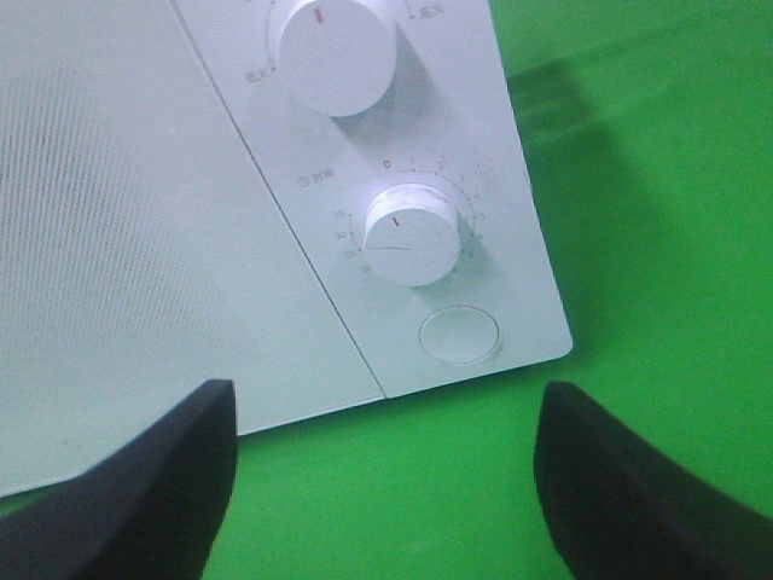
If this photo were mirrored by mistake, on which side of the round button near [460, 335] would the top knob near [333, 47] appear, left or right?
right
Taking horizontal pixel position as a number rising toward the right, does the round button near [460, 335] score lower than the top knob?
no
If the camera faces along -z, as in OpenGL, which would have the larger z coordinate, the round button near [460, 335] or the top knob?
the top knob
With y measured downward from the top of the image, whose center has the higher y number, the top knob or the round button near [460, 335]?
the round button
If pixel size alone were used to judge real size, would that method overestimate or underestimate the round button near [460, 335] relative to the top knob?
underestimate
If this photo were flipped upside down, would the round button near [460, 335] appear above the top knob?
yes
